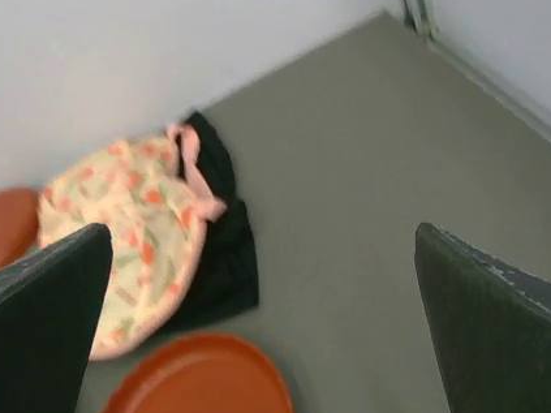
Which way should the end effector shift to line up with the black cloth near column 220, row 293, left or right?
left

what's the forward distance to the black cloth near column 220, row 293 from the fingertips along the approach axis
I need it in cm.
12

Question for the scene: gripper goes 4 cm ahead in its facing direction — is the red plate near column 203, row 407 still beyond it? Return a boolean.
False

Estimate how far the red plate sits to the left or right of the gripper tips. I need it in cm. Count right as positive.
-5

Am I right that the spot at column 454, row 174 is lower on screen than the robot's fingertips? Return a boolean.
False

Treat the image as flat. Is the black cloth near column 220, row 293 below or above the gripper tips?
Below

